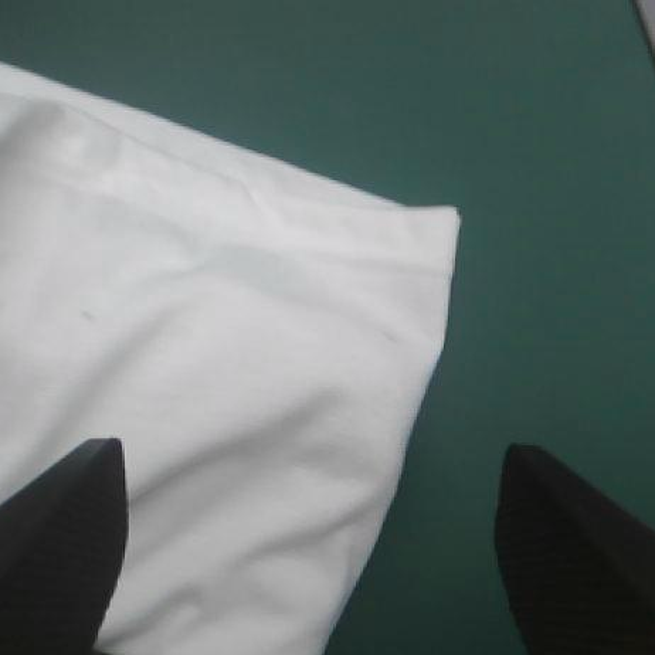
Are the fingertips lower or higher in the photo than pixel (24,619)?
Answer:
higher
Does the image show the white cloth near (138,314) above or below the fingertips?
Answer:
above
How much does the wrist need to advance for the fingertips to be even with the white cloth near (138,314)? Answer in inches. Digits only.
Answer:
4.8
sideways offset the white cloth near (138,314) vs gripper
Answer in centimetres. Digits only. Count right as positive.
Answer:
-5.9
